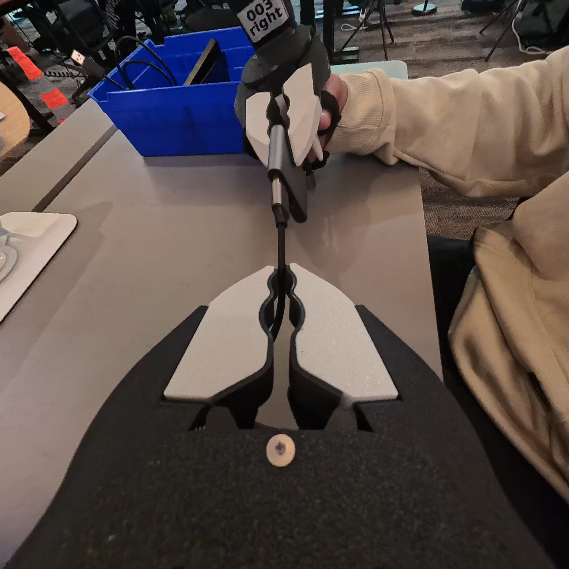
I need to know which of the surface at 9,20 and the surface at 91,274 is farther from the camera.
surface at 9,20
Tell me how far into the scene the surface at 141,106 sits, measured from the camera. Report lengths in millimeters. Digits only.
347
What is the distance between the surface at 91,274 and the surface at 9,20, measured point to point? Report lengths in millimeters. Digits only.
5260
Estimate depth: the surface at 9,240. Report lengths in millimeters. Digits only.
360
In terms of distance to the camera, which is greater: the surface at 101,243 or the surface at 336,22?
surface at 336,22
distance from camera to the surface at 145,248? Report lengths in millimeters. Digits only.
321
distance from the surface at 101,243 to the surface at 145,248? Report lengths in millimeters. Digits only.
73
